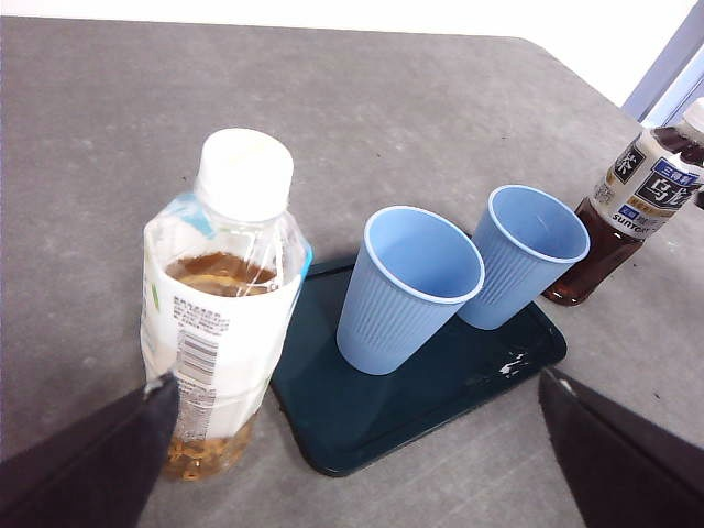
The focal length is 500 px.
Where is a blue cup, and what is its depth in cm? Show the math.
Pixel: (419, 268)
Endpoints: (336, 338), (454, 226)
Span in the image = √((454 − 336)² + (338 − 226)²) = 163 px
True span ≈ 11.9 cm
Depth = focal length × true span ÷ span in the image = 500 × 11.9 ÷ 163 = 36.5 cm
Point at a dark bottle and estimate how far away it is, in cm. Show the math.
Pixel: (656, 175)
Endpoints: (603, 178), (657, 228)
Span in the image = √((657 − 603)² + (228 − 178)²) = 74 px
True span ≈ 5.8 cm
Depth = focal length × true span ÷ span in the image = 500 × 5.8 ÷ 74 = 39.2 cm
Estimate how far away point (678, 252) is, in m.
0.647
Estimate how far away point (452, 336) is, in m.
0.425
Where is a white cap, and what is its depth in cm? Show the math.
Pixel: (243, 182)
Endpoints: (200, 167), (290, 182)
Span in the image = √((290 − 200)² + (182 − 167)²) = 91 px
True span ≈ 2.9 cm
Depth = focal length × true span ÷ span in the image = 500 × 2.9 ÷ 91 = 15.9 cm
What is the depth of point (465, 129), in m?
0.695
